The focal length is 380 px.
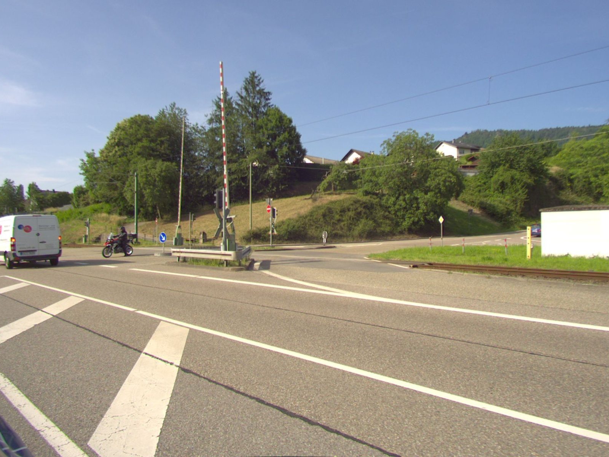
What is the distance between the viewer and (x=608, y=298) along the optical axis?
304 inches

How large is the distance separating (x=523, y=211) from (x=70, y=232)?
7630 cm

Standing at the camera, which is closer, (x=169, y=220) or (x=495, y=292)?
(x=495, y=292)

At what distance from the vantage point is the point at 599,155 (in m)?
32.7

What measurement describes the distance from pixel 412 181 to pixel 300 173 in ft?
67.1

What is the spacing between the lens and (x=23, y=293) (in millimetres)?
8840

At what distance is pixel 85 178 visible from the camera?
62.3 metres

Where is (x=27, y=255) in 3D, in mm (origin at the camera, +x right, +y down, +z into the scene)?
(-11225, 1074, 14935)

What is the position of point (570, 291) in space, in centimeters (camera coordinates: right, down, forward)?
(581, 134, 855)

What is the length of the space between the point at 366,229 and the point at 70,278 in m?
38.2

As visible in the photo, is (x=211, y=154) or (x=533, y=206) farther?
(x=533, y=206)

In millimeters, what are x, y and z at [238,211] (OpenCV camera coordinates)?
(-9246, -2342, 52588)

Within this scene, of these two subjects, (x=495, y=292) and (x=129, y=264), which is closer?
(x=495, y=292)

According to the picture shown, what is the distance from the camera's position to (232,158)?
58640mm

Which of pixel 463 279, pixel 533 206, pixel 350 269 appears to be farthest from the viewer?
pixel 533 206

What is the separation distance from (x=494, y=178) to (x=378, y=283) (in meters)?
71.3

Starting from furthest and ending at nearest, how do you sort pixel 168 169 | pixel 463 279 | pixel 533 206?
pixel 533 206
pixel 168 169
pixel 463 279

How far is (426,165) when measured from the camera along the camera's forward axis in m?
55.5

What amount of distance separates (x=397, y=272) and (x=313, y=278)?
3.10 m

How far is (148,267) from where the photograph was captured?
15041mm

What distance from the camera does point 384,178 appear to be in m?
51.5

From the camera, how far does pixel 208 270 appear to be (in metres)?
13.5

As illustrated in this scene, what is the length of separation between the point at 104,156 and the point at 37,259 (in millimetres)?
51713
